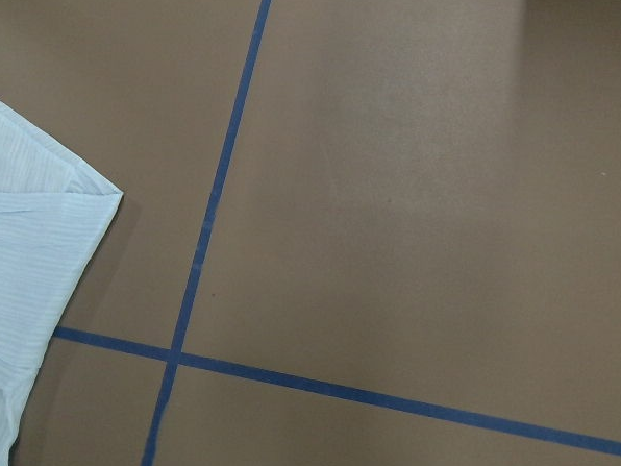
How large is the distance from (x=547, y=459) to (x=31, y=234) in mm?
478

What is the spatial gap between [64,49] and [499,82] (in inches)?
17.11

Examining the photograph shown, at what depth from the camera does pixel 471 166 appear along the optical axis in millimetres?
423

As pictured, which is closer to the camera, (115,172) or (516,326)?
(516,326)

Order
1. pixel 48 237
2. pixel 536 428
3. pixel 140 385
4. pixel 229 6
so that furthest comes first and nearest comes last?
pixel 229 6
pixel 48 237
pixel 140 385
pixel 536 428

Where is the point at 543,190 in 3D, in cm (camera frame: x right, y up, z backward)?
(20.0, 3.7, -41.2)

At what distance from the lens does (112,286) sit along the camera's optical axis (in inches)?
17.02

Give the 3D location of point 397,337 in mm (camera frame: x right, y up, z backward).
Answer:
(71, -86, -396)

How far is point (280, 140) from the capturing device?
0.45 meters

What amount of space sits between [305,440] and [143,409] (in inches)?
5.42

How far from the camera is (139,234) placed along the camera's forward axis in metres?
0.44

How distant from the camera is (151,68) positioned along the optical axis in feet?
1.57

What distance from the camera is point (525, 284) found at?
396 mm

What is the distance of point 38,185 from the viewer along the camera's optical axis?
46.2cm

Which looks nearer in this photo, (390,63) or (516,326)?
(516,326)

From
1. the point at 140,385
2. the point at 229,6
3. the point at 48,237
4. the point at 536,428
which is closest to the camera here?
the point at 536,428

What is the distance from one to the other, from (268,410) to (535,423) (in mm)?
208

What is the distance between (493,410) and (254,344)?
0.20m

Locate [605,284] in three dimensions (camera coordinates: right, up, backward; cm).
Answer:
(24.0, -4.1, -39.0)

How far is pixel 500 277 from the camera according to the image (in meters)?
0.40

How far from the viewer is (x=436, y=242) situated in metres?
0.41

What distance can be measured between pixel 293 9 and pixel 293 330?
1.028 ft

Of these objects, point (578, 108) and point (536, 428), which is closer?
point (536, 428)
